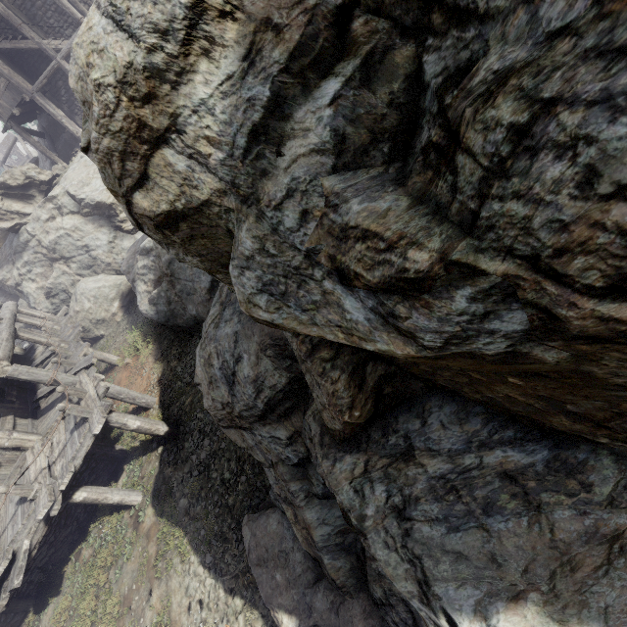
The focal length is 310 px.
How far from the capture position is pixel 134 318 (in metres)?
16.2

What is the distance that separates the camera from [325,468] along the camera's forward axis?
3.13 m

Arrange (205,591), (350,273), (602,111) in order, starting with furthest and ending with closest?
(205,591)
(350,273)
(602,111)

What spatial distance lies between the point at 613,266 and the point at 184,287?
1155cm

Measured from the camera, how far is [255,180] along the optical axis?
1565 mm

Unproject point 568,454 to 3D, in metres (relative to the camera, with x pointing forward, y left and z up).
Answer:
(2.29, -1.86, -1.03)

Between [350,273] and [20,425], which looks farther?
[20,425]

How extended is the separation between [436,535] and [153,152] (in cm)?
329

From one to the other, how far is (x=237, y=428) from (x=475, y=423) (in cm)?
450

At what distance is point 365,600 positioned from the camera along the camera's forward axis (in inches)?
174

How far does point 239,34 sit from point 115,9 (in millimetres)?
792

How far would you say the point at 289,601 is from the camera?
520cm

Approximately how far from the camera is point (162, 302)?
38.8 feet

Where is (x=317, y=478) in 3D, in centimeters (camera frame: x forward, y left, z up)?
(493, -7, -260)

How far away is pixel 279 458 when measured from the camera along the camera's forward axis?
5246 millimetres

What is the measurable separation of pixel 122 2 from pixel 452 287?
2.14 meters

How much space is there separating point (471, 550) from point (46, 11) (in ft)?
92.4

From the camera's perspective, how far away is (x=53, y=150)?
63.4 feet

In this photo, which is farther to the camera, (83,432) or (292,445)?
(83,432)

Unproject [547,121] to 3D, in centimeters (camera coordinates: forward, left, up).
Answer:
(85, -64, 52)

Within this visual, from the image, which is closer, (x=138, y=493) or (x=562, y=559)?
(x=562, y=559)

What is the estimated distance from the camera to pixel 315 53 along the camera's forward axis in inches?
51.5

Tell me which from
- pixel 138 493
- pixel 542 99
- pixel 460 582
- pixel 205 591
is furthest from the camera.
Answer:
pixel 138 493
